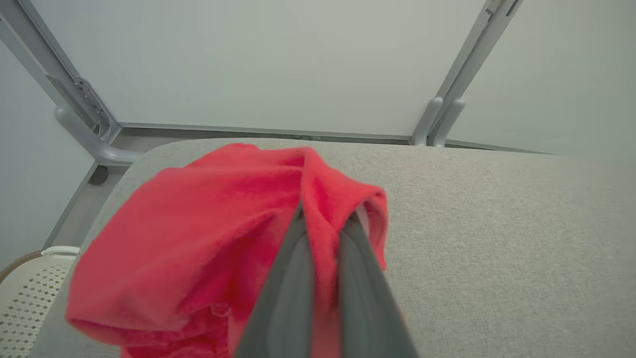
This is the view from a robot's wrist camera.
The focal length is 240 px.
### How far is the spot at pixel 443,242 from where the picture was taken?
289 millimeters

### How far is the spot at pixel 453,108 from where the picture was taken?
698 millimeters

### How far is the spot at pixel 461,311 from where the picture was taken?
241 millimeters

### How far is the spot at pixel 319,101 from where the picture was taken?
680 millimeters

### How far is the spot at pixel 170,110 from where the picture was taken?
692 millimeters

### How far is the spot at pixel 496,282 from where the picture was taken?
264 millimeters

